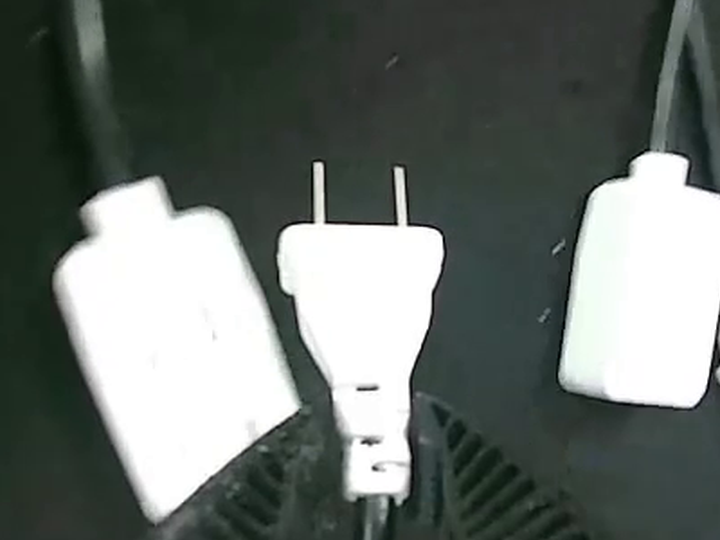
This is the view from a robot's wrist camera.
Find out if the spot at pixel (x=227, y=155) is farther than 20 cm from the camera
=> No
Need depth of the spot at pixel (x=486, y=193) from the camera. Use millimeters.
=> 181 mm
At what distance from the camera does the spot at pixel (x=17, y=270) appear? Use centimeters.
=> 15.0 cm
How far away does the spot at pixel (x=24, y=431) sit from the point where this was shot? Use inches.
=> 6.0 in
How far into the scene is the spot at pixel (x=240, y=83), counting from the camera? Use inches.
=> 6.3 in
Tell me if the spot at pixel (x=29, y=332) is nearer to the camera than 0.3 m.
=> Yes
